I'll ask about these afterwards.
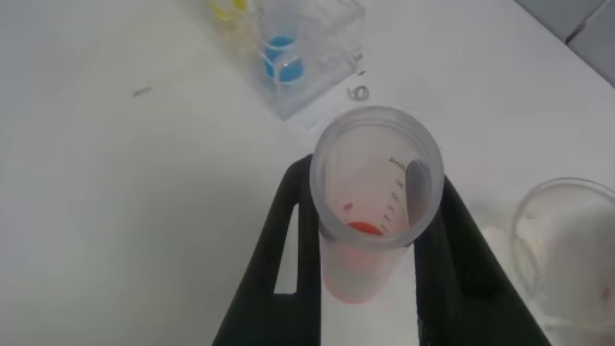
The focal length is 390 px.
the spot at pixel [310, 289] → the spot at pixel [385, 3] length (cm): 36.4
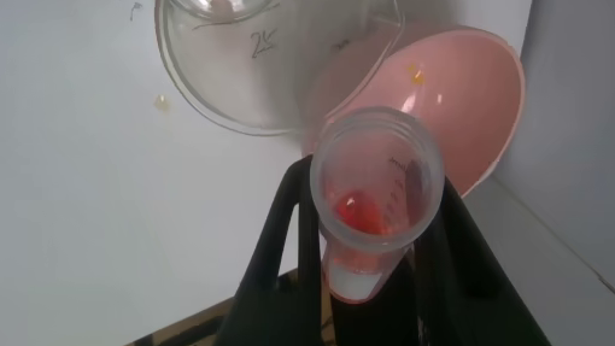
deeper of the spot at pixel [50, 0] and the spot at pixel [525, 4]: spot at pixel [525, 4]
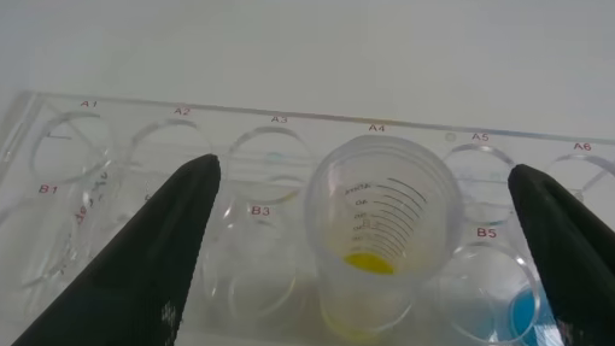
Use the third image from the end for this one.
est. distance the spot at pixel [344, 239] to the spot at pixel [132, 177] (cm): 26.9
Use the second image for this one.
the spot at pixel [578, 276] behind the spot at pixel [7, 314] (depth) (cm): 5.7
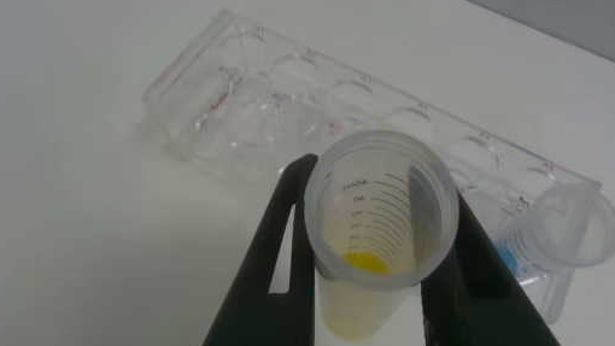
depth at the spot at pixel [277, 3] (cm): 35.4
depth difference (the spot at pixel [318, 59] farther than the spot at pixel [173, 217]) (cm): 5.8
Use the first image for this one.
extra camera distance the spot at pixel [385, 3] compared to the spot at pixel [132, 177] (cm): 6.3
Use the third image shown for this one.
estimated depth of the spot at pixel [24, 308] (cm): 18.7
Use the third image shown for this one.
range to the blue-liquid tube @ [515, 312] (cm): 14.4
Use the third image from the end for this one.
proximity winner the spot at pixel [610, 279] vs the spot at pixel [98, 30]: spot at pixel [98, 30]
